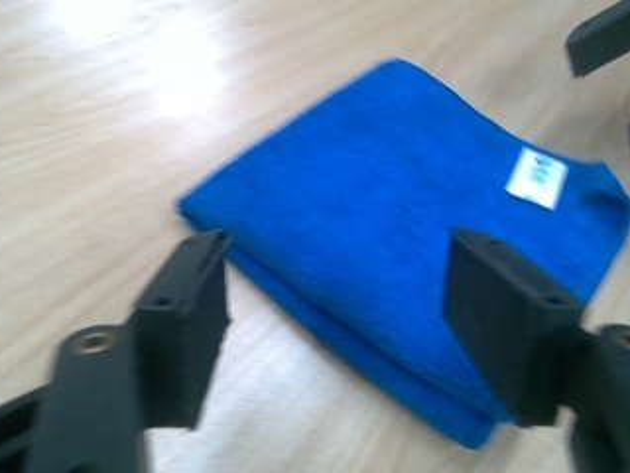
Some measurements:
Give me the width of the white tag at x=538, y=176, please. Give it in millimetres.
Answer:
23
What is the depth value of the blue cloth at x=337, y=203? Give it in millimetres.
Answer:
180
